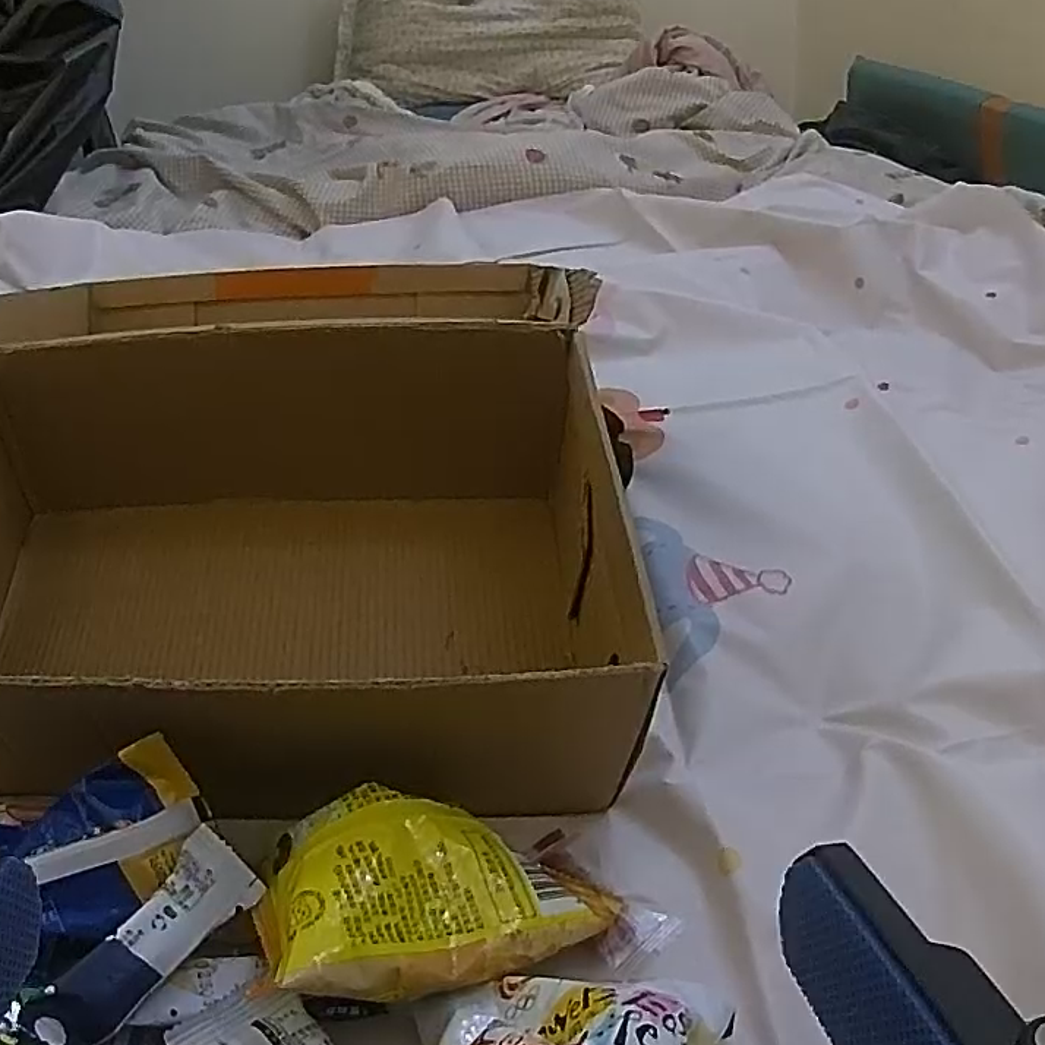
With pixel x increasing to the right, is the image centre's x minus the cardboard box located at (303,526)'s x-coordinate negative or positive?
positive

Swinging the camera to the right, is the cardboard box located at (303,526) lost from view later or earlier than the middle of the current shot?
earlier

